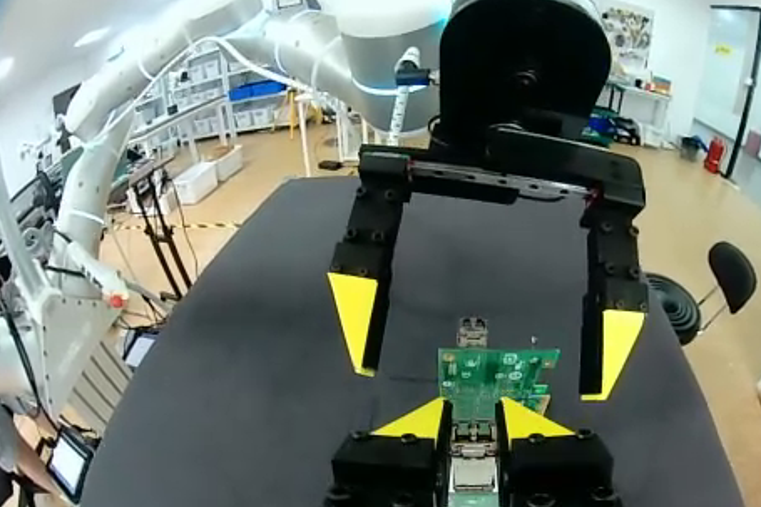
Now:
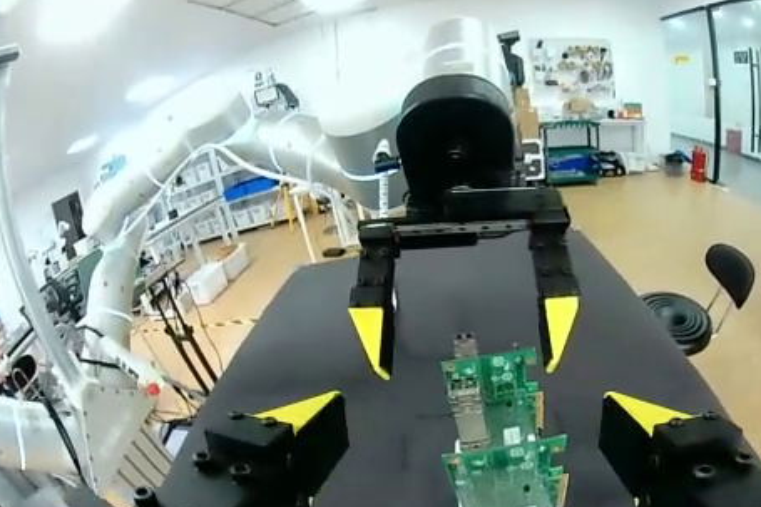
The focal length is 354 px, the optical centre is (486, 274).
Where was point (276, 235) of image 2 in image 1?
[275, 140]
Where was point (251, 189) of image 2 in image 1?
[257, 92]
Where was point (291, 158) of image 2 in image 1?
[297, 58]
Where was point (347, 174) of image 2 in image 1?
[358, 84]
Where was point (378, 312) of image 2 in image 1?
[371, 285]
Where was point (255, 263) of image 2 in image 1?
[247, 167]
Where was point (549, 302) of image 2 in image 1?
[609, 313]
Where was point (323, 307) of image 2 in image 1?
[307, 231]
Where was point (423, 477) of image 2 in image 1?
hidden
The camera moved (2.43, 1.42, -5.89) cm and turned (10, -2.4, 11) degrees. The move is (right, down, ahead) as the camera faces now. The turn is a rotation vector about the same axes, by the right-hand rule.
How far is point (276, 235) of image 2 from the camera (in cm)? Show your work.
Match in image 1: (275, 140)
Lens distortion: too large to triangulate
Estimated depth ≈ 363.5 cm
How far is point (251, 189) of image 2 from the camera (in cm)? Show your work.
Match in image 1: (257, 92)
Lens distortion: too large to triangulate
Estimated depth ≈ 356.6 cm
